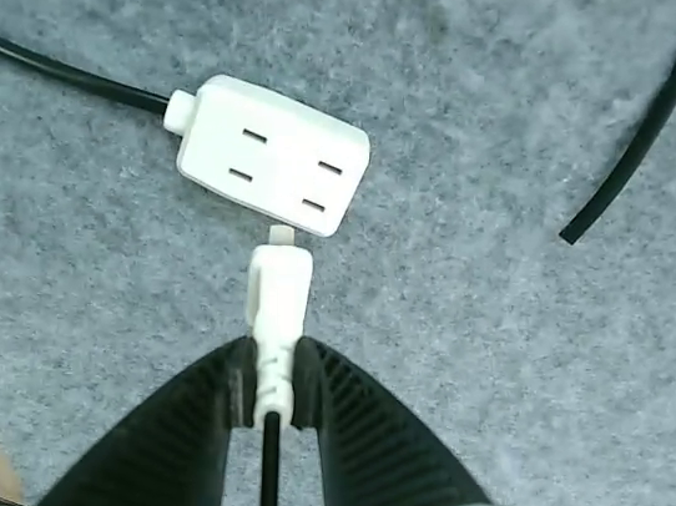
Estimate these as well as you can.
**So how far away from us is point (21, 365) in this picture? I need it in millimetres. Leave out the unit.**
220

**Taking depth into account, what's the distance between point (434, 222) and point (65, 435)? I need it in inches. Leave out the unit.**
7.0

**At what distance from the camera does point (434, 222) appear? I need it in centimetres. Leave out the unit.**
19.1

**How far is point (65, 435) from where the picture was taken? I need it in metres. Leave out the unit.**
0.239

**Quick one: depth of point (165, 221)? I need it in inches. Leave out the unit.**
7.6

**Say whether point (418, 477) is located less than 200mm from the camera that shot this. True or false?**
True.

